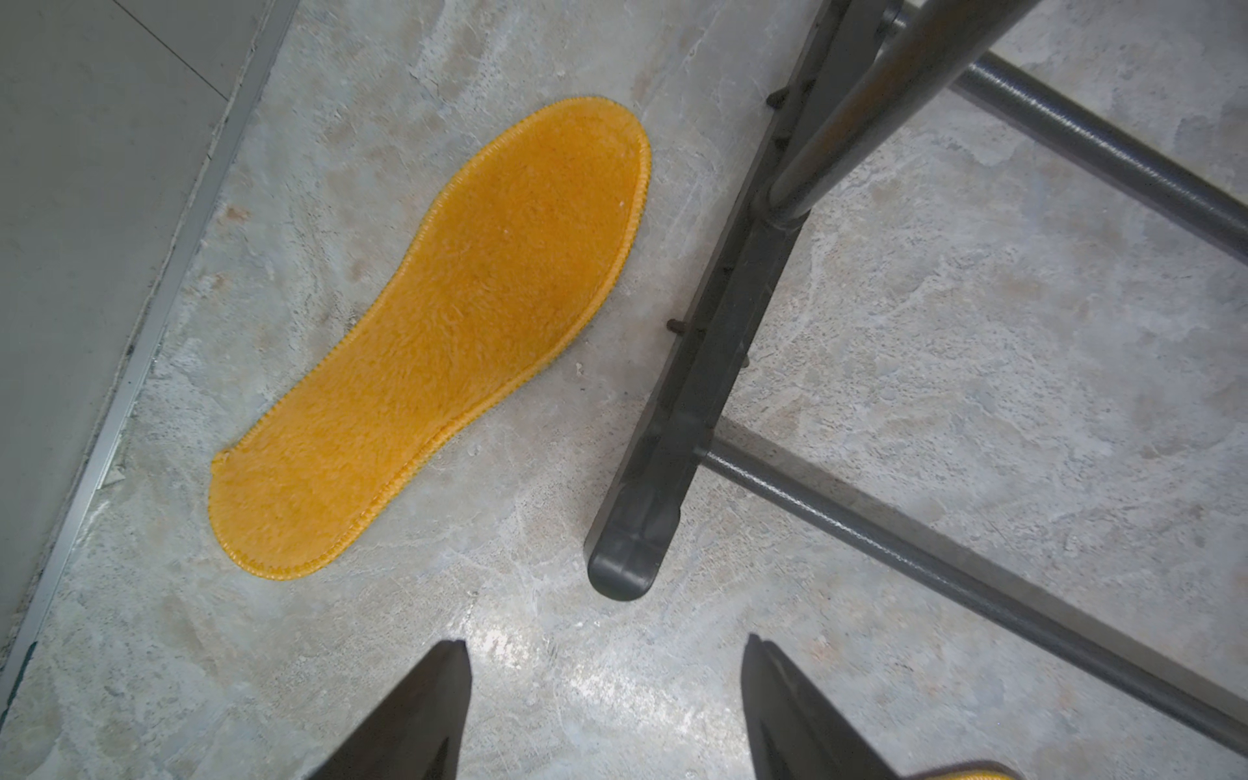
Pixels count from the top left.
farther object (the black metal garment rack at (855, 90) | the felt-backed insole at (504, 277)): the felt-backed insole
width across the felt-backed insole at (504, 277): 6.6 cm
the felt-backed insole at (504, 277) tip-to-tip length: 23.8 cm
